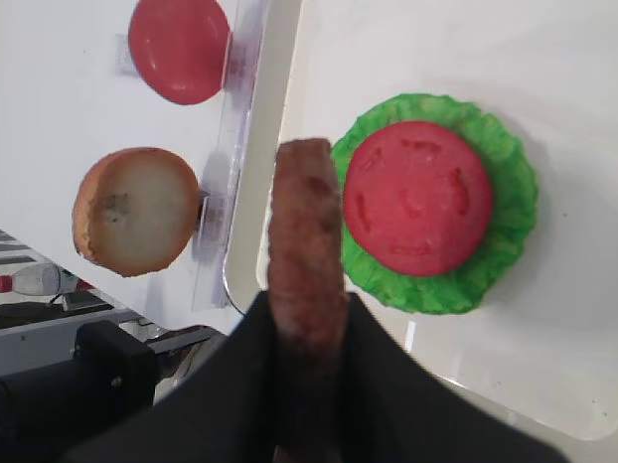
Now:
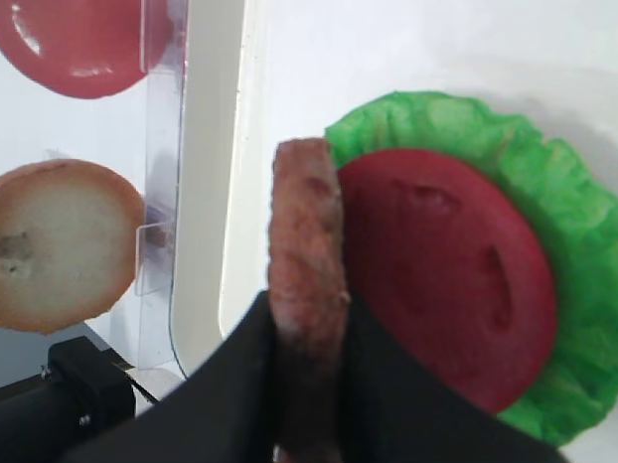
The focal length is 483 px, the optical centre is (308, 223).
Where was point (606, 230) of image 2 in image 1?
[514, 156]
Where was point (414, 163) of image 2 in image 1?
[414, 129]
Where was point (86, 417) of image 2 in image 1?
[118, 379]
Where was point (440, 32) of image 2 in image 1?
[424, 66]
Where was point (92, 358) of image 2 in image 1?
[118, 337]
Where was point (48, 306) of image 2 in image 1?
[131, 254]
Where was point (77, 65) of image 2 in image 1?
[175, 81]
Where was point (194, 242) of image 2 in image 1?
[246, 209]
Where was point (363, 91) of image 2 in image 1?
[376, 101]
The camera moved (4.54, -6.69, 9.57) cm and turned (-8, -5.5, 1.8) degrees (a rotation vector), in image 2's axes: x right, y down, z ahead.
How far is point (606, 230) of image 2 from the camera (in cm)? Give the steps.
In image 1: (514, 156)
Lens distortion: small
With the camera's turn undone = (514, 156) rotated by (8, 5.5, -1.8) degrees = (576, 72)
Shift in y = 72 - 230 = -158 px
Pixels from centre = 72 - 223 = -151 px
Depth = (focal length × move down - pixels from centre × move ahead) / shift = (483 × (-6.69) - (-151) × 9.57) / (-158) = (-3231.27 - (-1445.07)) / (-158) = -1786.2 / (-158) = 11.3 cm
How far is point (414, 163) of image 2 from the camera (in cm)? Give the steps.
In image 1: (414, 129)
Lens distortion: small
With the camera's turn undone = (414, 129) rotated by (8, 5.5, -1.8) degrees = (465, 49)
Shift in y = 49 - 163 = -114 px
Pixels from centre = 49 - 223 = -174 px
Depth = (focal length × move down - pixels from centre × move ahead) / shift = (483 × (-6.69) - (-174) × 9.57) / (-114) = (-3231.27 - (-1665.18)) / (-114) = -1566.09 / (-114) = 13.7 cm
